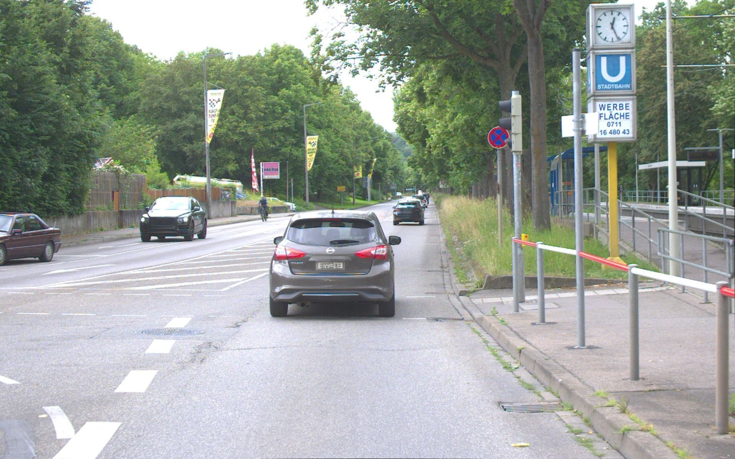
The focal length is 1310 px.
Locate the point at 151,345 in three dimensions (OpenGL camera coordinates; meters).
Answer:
(-2.45, -1.37, -15.02)

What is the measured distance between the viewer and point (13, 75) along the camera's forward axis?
42.4m

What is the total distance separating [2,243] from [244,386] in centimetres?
2279

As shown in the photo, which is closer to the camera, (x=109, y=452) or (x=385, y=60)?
(x=109, y=452)

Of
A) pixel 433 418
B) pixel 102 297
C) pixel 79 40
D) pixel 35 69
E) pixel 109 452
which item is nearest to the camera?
pixel 109 452

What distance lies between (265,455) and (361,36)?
2894 centimetres

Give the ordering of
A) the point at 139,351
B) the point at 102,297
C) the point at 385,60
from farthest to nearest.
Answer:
the point at 385,60 → the point at 102,297 → the point at 139,351

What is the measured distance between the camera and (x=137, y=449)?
856 cm

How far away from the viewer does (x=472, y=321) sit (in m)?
18.4

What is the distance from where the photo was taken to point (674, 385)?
1048cm

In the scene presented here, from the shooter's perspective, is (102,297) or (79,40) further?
(79,40)

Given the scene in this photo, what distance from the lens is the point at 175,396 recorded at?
430 inches

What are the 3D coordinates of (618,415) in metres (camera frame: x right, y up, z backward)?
(1.76, -1.32, -9.12)

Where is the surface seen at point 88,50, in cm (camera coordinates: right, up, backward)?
(-1064, 668, -5052)

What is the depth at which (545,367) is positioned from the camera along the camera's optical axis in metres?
12.3

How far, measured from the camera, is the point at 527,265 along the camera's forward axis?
20.0 meters

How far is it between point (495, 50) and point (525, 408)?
1308 inches

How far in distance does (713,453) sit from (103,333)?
10.1 m

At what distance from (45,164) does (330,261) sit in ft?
105

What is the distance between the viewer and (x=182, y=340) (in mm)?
15577

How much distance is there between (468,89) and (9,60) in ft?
56.0

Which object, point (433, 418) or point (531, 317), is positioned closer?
point (433, 418)

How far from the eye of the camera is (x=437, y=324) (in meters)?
17.8
